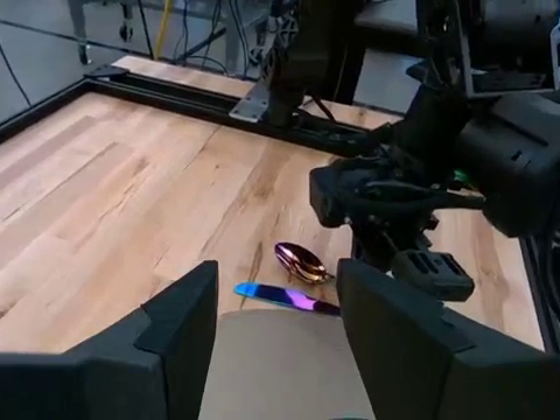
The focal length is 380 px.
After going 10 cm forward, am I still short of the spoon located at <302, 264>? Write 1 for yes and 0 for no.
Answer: 1
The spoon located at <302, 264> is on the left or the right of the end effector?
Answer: Right
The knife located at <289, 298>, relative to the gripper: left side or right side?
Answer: Right
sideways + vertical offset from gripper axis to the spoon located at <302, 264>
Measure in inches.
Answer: 2 in to the right and 5 in down
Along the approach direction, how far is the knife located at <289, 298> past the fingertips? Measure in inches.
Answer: 10 in
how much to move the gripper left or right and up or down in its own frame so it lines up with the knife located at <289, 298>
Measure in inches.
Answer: 1 in to the right and 6 in down
